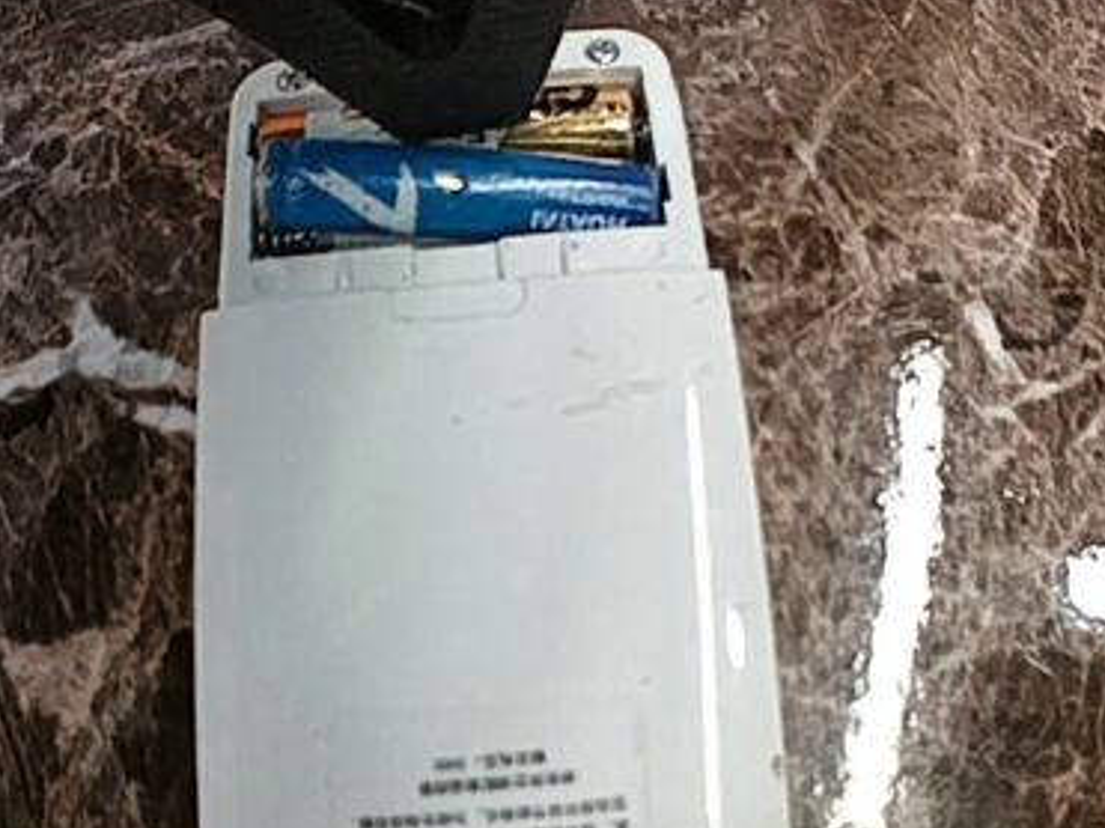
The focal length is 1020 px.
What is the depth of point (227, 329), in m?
0.10
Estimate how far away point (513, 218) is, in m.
0.10
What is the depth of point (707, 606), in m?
0.09
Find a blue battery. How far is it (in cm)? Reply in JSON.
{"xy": [355, 189], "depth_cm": 10.4}
